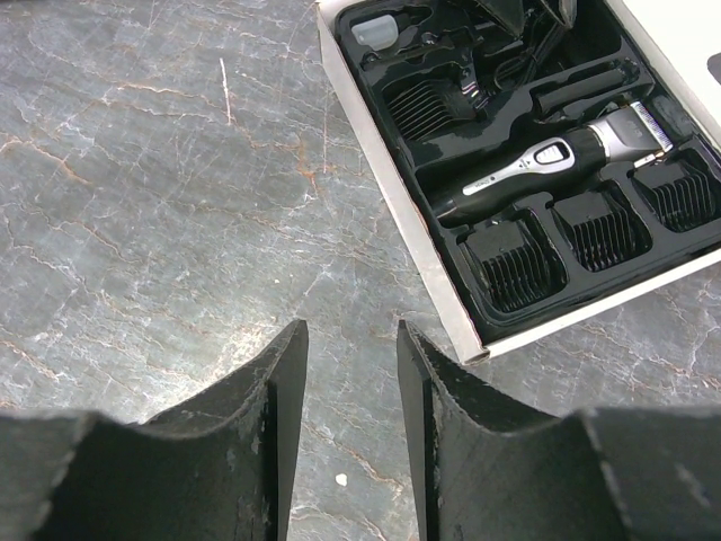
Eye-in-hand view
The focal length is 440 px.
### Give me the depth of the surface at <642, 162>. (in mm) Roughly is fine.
Around 294 mm

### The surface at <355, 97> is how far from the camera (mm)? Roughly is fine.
Around 310 mm

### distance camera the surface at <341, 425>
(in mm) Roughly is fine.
Around 281 mm

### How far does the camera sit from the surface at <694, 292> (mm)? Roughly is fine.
Around 308 mm

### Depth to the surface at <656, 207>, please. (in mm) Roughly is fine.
Around 273 mm

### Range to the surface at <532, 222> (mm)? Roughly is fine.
Around 273 mm

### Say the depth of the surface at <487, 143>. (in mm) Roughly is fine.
Around 286 mm

